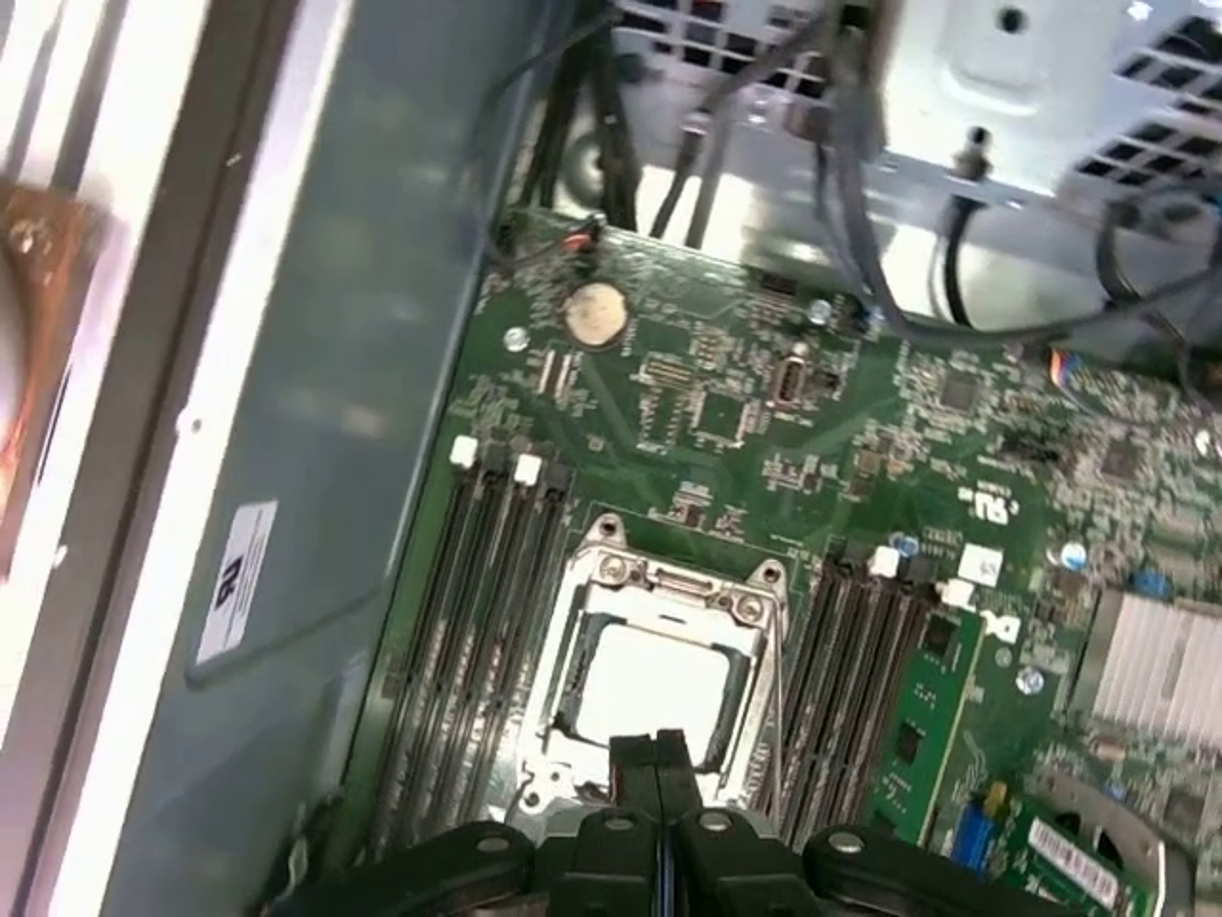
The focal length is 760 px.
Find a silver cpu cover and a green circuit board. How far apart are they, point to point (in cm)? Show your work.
Silver cpu cover: pixel (659, 644), depth: about 24.3 cm
Green circuit board: pixel (948, 457), depth: about 25.0 cm
Offset in the image plane: about 11.3 cm
Depth offset = 25.0 - 24.3 = 0.7 cm
Distance = sqrt(offset in the image plane^2 + depth offset^2) = sqrt(11.3^2 + 0.7^2) = 11.3 cm
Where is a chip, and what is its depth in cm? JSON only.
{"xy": [961, 386], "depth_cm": 25.0}
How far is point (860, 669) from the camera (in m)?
0.246
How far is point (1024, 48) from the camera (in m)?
0.168
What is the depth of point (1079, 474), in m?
0.249
